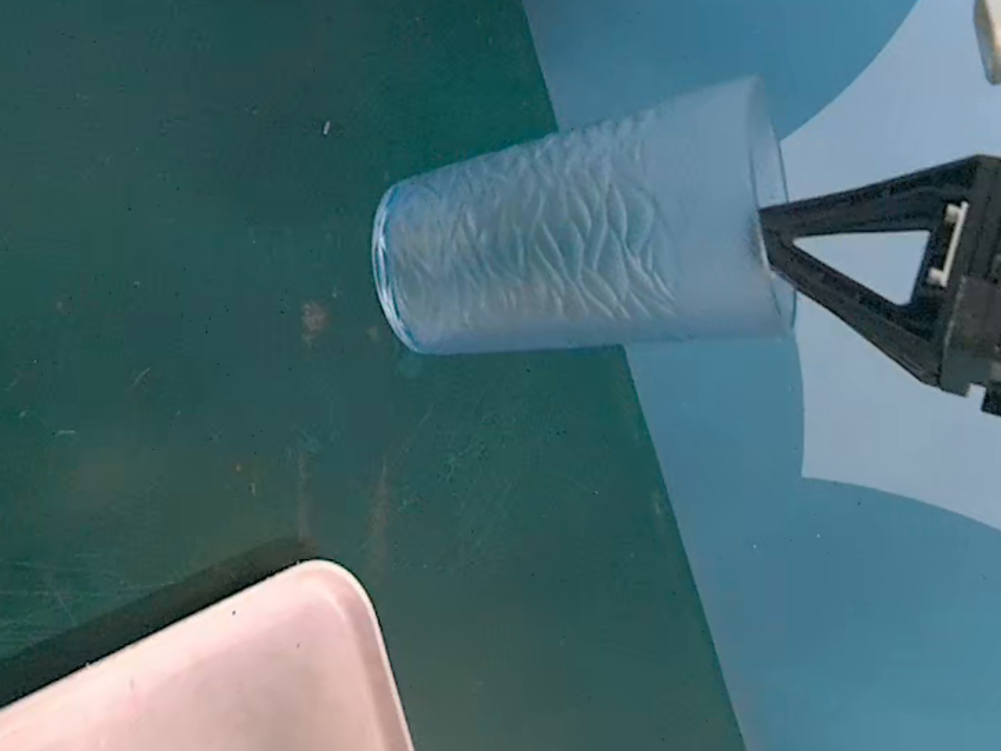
How big is the tall pale blue tumbler near (593, 235) along its longest side?
a) 8 centimetres b) 16 centimetres c) 2 centimetres d) 4 centimetres
b) 16 centimetres
